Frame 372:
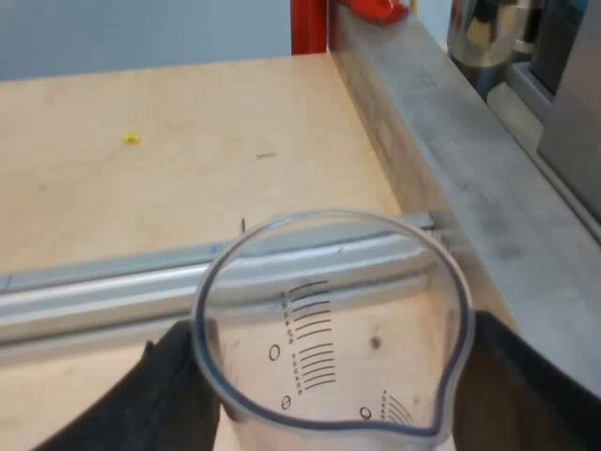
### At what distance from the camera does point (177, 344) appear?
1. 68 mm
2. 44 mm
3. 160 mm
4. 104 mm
4. 104 mm

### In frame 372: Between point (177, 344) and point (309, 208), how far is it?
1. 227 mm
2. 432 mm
1. 227 mm

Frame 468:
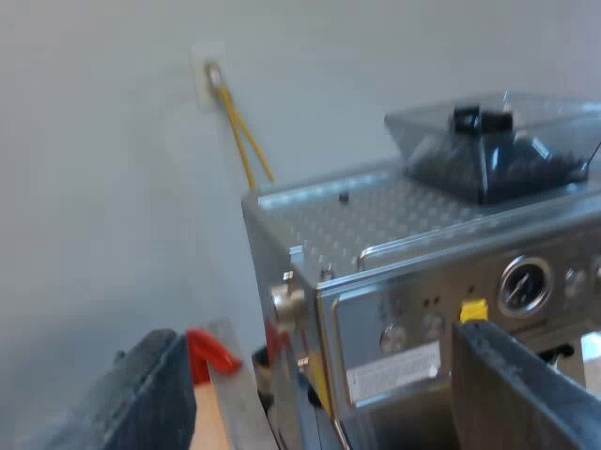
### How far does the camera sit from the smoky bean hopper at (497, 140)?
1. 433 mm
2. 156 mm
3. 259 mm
1. 433 mm

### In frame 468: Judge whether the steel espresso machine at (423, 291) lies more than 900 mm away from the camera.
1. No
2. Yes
1. No

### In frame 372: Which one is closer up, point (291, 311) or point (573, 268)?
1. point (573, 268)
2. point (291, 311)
2. point (291, 311)

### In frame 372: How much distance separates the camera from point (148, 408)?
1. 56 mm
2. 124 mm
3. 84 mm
3. 84 mm

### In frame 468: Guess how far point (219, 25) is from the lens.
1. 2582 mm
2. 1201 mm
2. 1201 mm

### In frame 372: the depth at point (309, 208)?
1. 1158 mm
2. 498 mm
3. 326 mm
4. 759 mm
3. 326 mm

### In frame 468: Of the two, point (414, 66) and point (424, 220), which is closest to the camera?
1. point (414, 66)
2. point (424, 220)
2. point (424, 220)

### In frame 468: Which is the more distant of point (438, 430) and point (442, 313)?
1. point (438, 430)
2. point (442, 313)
1. point (438, 430)

